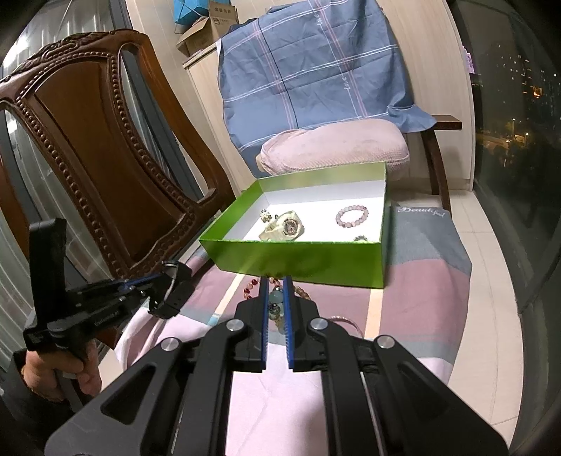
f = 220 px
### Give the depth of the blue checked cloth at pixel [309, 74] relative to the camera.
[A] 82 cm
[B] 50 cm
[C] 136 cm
A

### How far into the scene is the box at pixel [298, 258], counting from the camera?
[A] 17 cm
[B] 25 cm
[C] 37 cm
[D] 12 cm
B

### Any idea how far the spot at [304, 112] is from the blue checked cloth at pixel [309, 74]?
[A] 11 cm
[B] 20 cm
B

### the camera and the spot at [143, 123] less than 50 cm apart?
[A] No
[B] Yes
A

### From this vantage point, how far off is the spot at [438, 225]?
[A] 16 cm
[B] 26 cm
B

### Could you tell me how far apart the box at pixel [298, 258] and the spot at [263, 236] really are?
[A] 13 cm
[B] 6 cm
A

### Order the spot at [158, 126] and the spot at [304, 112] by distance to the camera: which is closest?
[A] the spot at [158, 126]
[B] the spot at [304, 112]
B

